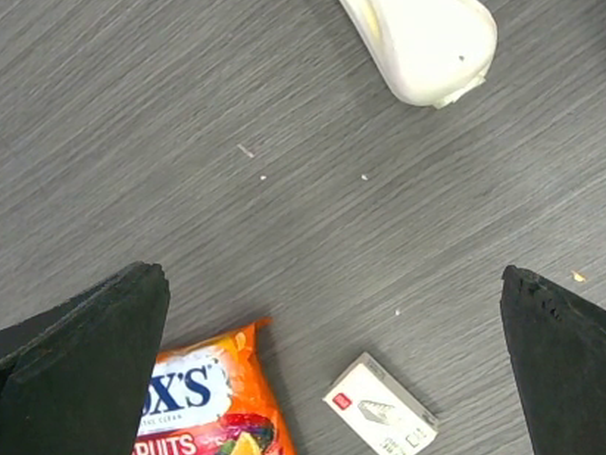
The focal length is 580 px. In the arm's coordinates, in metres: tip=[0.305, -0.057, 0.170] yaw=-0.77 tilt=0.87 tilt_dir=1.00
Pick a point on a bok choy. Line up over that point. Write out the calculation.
Bok choy: at (427, 31)
Going straight down, the gripper lands at: (404, 234)
Error right in the picture ≈ 0.016 m
Error up in the picture ≈ 0.088 m
Picture right, in the arm's axes = (cos(yaw), sin(yaw)) = (cos(-0.77), sin(-0.77)) = (0.718, -0.696)
Picture up, in the arm's axes = (-sin(yaw), cos(yaw)) = (0.696, 0.718)
Move = error right · picture right + error up · picture up = 0.016 · (0.718, -0.696) + 0.088 · (0.696, 0.718) = (0.073, 0.052) m
Target = tip + move = (0.305, -0.057) + (0.073, 0.052) = (0.378, -0.005) m
Length of the move = √(0.073² + 0.052²) = 0.090 m
Lined up already (within 0.02 m)? 0.090 ≥ 0.02, so no
